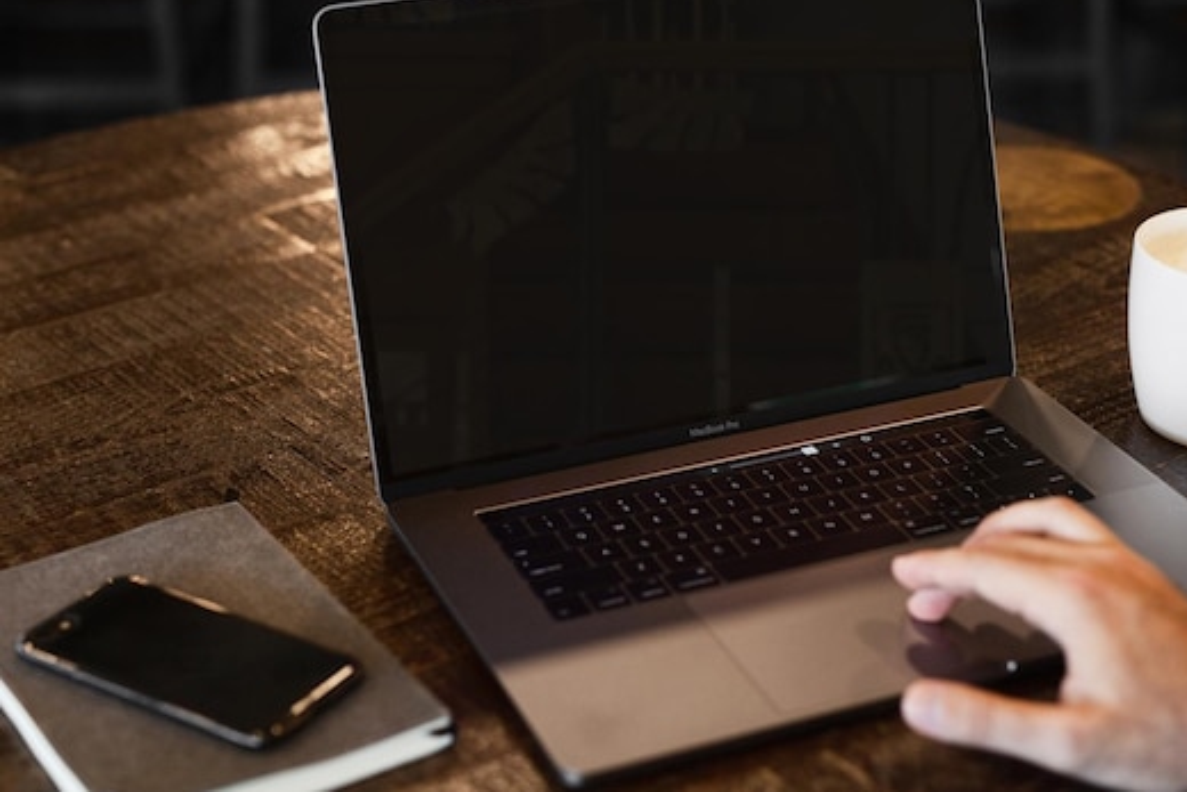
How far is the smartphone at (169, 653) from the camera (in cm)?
85.3
